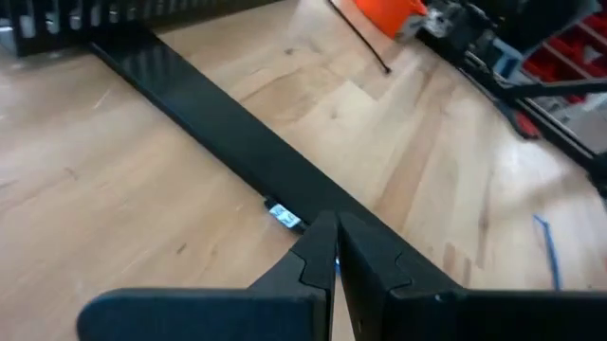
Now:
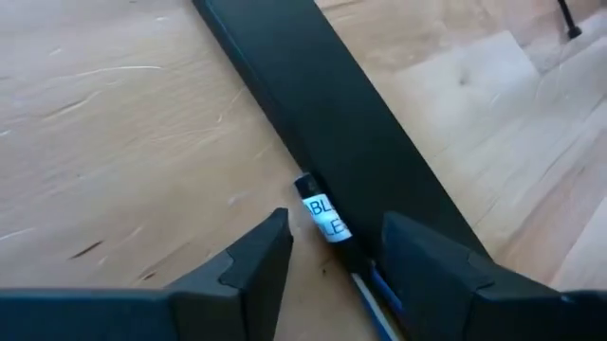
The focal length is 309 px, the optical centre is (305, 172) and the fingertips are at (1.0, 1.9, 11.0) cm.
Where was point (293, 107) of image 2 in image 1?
[247, 162]
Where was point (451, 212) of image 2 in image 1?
[348, 198]
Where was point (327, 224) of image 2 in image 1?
[286, 218]
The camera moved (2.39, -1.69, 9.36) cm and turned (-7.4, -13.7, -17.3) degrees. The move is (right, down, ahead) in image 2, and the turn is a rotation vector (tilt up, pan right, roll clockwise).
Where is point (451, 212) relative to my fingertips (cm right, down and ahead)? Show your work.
Match in image 1: (348, 198)
Lens distortion: small
With the camera's turn undone = (348, 198) rotated by (7.4, 13.7, 17.3) degrees = (422, 183)
Parallax in x = 422 - 451 = -29 px
Pixels from centre = 422 - 305 = 117 px
Depth = (focal length * move right - pixels from centre * move ahead) / parallax = (309 * 2.39 - 117 * 9.36) / (-29) = (738.51 - 1095.12) / (-29) = -356.61 / (-29) = 12.3 cm
Right of the camera = (x - centre x) * depth / focal length = (451 - 305) * 12.3 / 309 = 5.8 cm
Down from the camera = (y - centre y) * depth / focal length = (212 - 172) * 12.3 / 309 = 1.6 cm
Offset = (right, down, depth) - fingertips = (5.8, 1.6, 12.3) - (1.0, 1.9, 11.0) = (4.8, -0.3, 1.3) cm
Between the fingers? maybe
